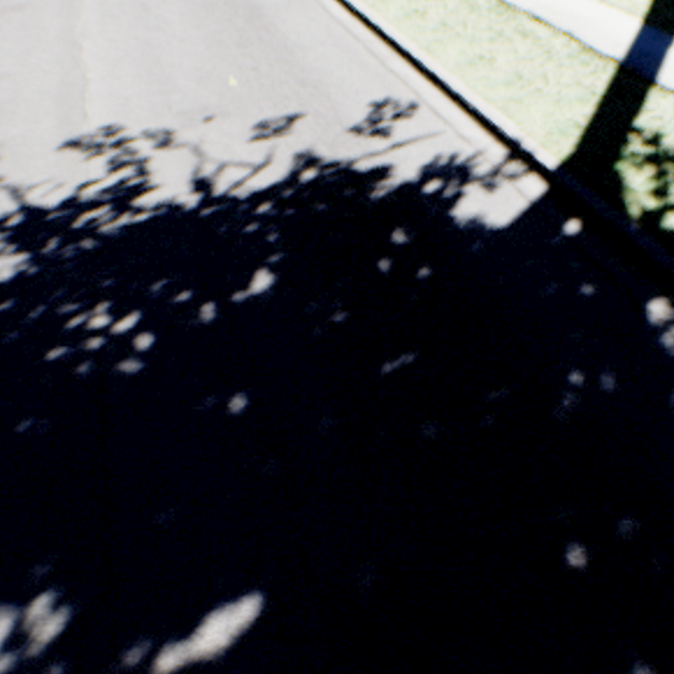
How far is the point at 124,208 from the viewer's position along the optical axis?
825cm

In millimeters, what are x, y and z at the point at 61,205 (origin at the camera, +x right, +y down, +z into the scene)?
(-2834, -1287, 8508)

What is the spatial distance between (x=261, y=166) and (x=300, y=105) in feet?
5.93

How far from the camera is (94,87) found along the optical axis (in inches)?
462

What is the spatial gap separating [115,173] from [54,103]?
2.98 meters

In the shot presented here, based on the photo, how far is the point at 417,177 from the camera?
313 inches

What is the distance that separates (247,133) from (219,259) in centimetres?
299

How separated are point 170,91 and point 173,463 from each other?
7.58 metres

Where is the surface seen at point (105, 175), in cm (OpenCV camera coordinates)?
(-251, -170, 902)

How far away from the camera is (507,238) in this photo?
670 cm

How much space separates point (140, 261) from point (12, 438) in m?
2.36

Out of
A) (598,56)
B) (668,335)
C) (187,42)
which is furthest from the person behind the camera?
(187,42)

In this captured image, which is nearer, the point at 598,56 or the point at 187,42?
the point at 598,56

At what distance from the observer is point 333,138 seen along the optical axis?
29.9ft

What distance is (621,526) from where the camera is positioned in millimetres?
3904

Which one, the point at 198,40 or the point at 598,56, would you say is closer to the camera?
the point at 598,56

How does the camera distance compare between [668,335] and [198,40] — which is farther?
[198,40]

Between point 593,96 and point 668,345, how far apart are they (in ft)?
15.2

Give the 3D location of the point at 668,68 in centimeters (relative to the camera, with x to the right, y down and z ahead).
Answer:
(408, -320, 927)

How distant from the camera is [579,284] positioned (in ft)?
19.5

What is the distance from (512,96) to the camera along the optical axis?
30.0ft

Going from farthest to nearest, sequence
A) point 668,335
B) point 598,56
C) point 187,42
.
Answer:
point 187,42
point 598,56
point 668,335

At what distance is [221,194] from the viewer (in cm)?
822
